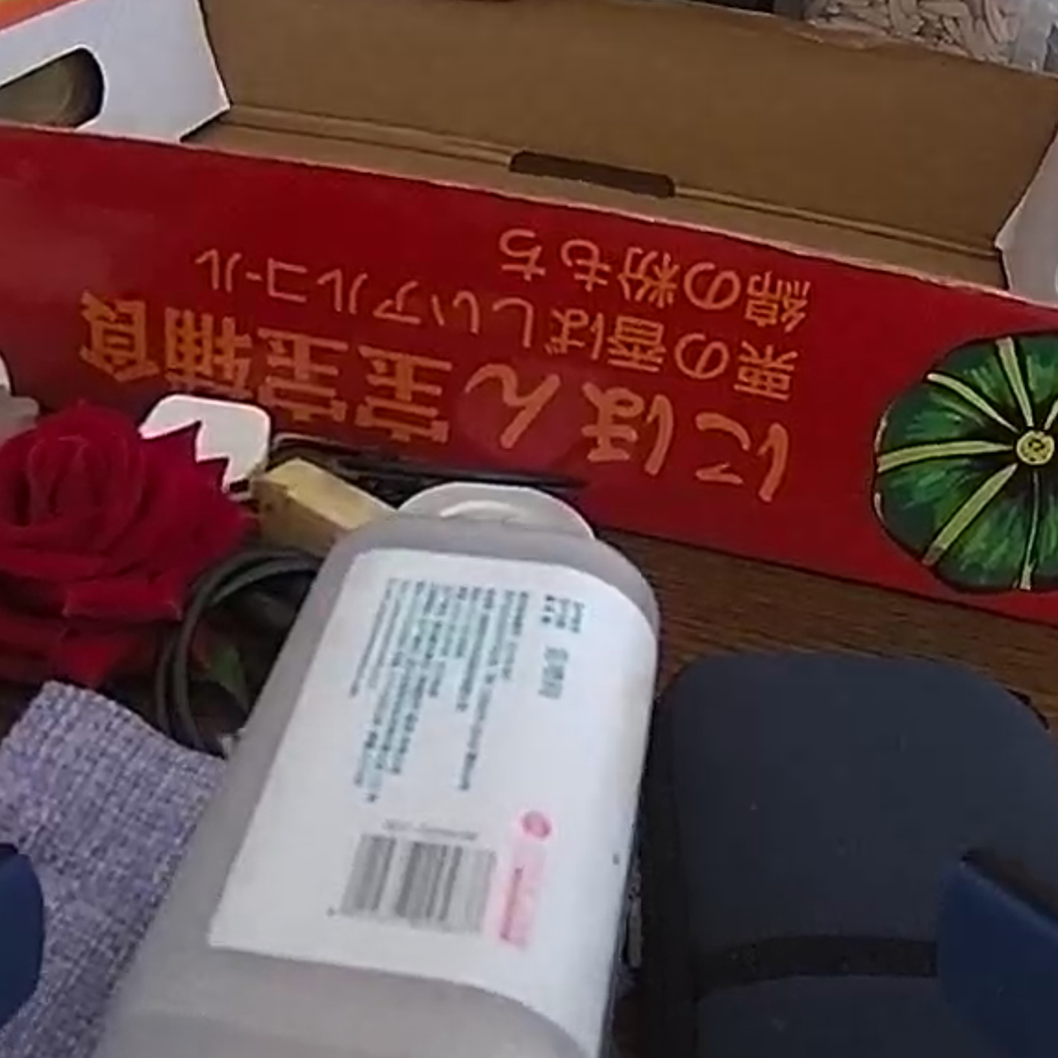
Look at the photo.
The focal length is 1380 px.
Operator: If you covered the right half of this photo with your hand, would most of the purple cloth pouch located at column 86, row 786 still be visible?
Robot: Yes
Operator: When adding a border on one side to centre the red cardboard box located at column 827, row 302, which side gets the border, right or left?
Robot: Right
